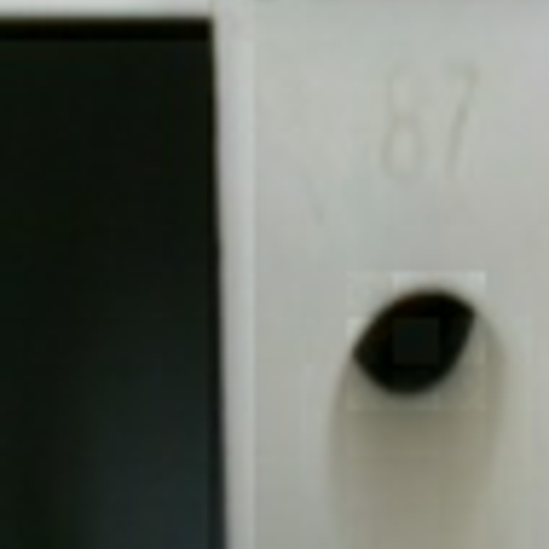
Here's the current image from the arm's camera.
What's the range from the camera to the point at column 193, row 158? Approximately 116 mm
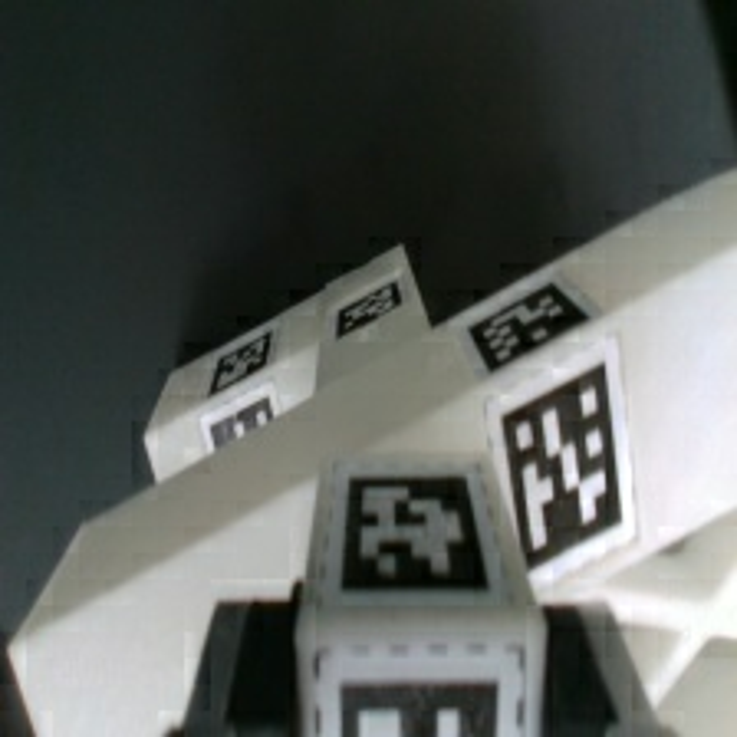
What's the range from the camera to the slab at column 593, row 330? Approximately 99 mm
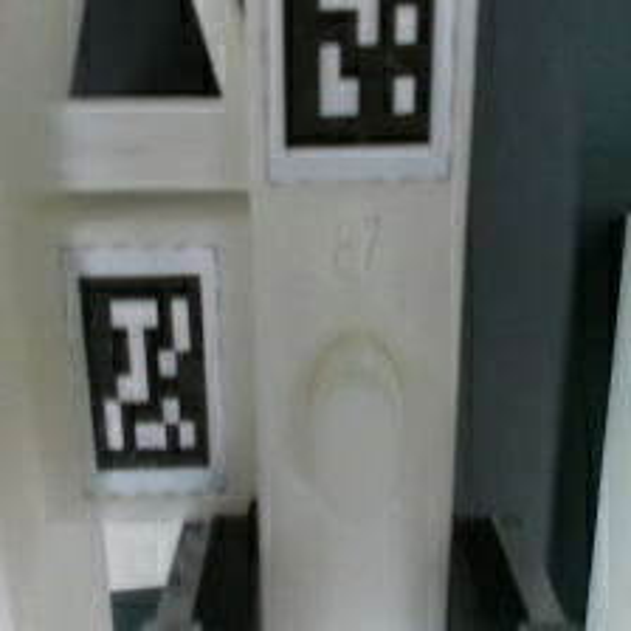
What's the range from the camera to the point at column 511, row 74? Approximately 165 mm
